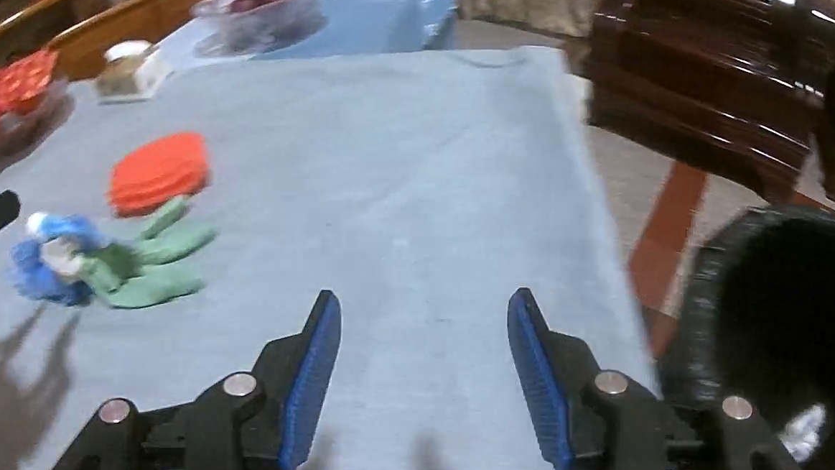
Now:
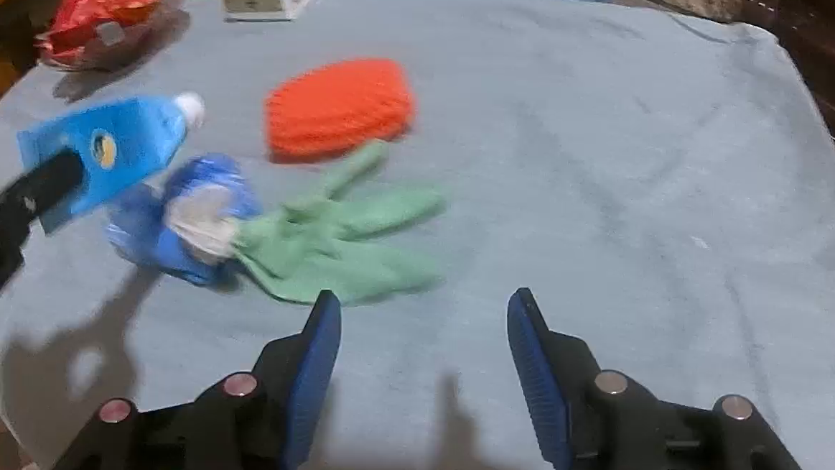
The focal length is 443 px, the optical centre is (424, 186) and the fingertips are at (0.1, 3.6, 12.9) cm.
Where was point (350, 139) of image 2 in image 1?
[162, 195]
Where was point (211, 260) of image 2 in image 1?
[70, 283]
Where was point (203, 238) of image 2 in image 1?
[61, 267]
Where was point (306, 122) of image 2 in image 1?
[134, 186]
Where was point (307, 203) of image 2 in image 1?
[127, 241]
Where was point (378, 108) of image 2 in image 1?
[181, 170]
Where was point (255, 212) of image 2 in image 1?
[96, 249]
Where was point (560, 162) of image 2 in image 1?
[306, 193]
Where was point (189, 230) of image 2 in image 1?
[53, 263]
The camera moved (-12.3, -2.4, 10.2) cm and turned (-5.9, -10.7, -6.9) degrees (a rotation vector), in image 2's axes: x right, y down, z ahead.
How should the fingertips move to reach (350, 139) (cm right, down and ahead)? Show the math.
Match in image 1: (162, 195)
Lens distortion: too large to triangulate
Depth ≈ 31.2 cm
Right of the camera = (x - centre x) × depth / focal length = (350 - 424) × 31.2 / 443 = -5.2 cm
Down from the camera = (y - centre y) × depth / focal length = (139 - 186) × 31.2 / 443 = -3.3 cm
Offset = (right, down, depth) - fingertips = (-5.2, -3.3, 31.2) - (0.1, 3.6, 12.9) = (-5.3, -6.9, 18.3) cm
Is that point where the fingertips would close? no
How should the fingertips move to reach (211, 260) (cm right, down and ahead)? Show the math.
Match in image 1: (70, 283)
Lens distortion: too large to triangulate
Depth ≈ 22.3 cm
Right of the camera ≈ -11.8 cm
Down from the camera ≈ 4.1 cm
Offset = (right, down, depth) - fingertips = (-11.8, 4.1, 22.3) - (0.1, 3.6, 12.9) = (-11.9, 0.5, 9.4) cm
Is that point where the fingertips would close? no
